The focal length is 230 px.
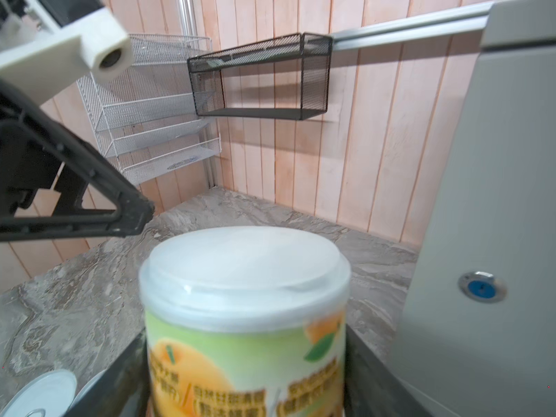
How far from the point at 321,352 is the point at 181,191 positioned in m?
0.829

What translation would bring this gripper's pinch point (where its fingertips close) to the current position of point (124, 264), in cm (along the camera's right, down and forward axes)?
(-33.4, 7.2, 39.0)

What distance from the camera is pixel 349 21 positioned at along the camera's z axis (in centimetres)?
48.4

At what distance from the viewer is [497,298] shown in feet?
0.688

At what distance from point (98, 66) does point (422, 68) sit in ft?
1.683

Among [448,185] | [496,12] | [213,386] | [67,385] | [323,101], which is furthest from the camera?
[323,101]

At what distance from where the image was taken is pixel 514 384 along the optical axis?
230 mm

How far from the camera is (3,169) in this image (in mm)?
80

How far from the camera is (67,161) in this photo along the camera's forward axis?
0.293 ft

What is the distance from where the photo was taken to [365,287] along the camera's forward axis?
17.54 inches

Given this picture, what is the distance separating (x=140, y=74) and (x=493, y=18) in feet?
2.118

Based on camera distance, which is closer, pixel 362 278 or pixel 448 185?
pixel 448 185

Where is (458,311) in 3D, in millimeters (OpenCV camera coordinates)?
(154, 84, 232)

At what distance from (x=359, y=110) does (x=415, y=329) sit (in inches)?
16.49

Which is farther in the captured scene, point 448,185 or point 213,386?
point 448,185

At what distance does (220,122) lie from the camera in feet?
2.558

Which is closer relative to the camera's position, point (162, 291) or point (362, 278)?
point (162, 291)

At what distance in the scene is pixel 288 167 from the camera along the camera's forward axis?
69.1cm

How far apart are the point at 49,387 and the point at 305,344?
0.352 m

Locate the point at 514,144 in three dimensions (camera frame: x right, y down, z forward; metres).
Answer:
(0.144, -0.038, 0.170)

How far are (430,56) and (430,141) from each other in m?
0.138

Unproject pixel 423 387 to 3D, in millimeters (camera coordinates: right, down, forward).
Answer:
(155, 182, 285)

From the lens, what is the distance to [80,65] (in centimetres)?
13.1

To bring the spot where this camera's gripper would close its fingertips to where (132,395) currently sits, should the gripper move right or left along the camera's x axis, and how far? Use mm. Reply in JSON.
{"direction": "left", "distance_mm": 30}

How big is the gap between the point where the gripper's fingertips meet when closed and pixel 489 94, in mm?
199

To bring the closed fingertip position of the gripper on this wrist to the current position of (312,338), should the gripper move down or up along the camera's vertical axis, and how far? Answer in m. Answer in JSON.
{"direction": "up", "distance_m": 0.018}

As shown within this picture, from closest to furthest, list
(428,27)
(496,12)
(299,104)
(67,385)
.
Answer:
(496,12), (67,385), (428,27), (299,104)
